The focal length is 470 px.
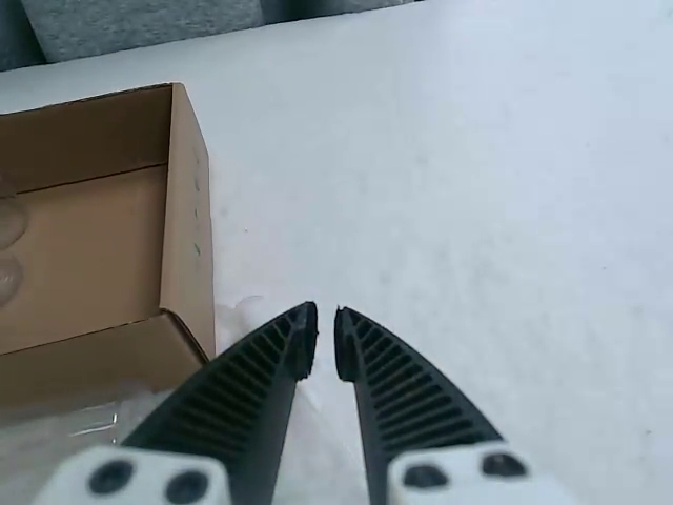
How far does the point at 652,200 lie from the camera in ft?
0.872

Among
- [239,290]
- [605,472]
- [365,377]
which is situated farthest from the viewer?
[239,290]

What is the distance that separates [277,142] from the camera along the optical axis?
1.085 feet

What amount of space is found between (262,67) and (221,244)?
0.202 meters

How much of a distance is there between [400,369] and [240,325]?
0.464 feet

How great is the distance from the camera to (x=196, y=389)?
3.79 inches

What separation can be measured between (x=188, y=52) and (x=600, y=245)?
373 mm

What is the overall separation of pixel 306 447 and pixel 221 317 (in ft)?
0.262

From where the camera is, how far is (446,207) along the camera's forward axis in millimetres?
274

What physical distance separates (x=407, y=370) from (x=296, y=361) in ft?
0.097

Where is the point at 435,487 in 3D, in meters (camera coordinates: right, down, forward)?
(0.014, 0.036, 0.073)

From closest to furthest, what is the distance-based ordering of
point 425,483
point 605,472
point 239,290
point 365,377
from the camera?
point 425,483
point 365,377
point 605,472
point 239,290

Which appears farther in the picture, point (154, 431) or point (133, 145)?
point (133, 145)

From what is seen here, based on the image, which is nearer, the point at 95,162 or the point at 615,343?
the point at 615,343

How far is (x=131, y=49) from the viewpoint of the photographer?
17.10 inches

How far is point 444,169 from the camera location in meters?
0.296

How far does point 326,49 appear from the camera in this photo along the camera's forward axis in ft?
1.355

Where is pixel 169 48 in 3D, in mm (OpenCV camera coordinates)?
(-160, -185, 432)

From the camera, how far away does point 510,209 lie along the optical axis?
0.268 meters

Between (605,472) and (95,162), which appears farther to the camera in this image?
(95,162)

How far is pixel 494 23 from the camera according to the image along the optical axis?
417 millimetres

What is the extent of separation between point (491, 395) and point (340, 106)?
238 mm

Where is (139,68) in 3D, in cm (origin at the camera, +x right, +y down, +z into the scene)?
(-18.1, -16.1, 41.7)
